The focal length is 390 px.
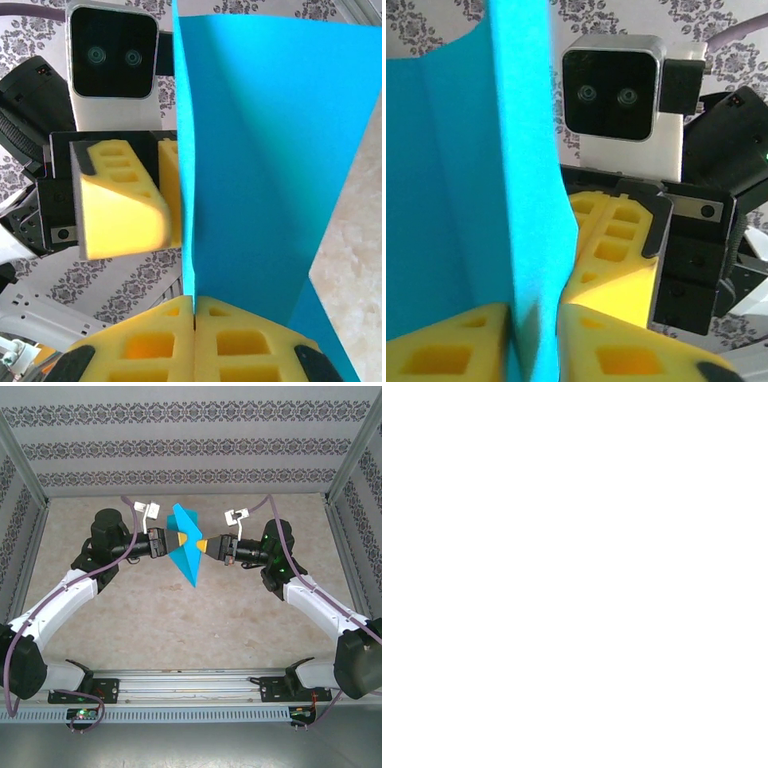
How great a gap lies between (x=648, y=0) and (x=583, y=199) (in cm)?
56.2

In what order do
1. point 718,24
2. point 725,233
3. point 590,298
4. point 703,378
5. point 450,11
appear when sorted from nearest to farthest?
point 703,378 → point 590,298 → point 725,233 → point 718,24 → point 450,11

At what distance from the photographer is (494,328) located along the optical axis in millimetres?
77

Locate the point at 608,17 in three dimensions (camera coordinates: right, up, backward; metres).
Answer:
(0.051, 0.287, -0.640)

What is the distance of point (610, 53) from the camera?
0.528 feet

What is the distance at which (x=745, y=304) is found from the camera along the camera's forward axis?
1.044ft

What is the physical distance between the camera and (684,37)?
25.00 inches

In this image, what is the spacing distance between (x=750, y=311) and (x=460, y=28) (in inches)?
25.27

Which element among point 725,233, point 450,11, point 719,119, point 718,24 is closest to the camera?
point 725,233

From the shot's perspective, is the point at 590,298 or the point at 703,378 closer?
the point at 703,378

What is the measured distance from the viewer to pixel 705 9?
2.024 feet

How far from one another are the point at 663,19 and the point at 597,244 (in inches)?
23.00

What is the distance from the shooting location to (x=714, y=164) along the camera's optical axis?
24.3 centimetres

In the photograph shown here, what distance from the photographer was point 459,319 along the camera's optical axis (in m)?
0.079

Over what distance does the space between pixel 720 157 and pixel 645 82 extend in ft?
0.323

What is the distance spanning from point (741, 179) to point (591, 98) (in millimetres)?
121

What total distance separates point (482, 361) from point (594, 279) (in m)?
0.068

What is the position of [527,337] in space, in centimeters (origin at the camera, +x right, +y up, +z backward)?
(-1.2, -3.5, -9.2)

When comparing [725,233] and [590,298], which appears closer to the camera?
[590,298]

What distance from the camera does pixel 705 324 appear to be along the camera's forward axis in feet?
0.617

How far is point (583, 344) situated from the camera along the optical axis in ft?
0.236

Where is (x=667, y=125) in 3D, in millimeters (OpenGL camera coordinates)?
(42, 31, -185)

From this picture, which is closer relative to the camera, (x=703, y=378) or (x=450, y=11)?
(x=703, y=378)
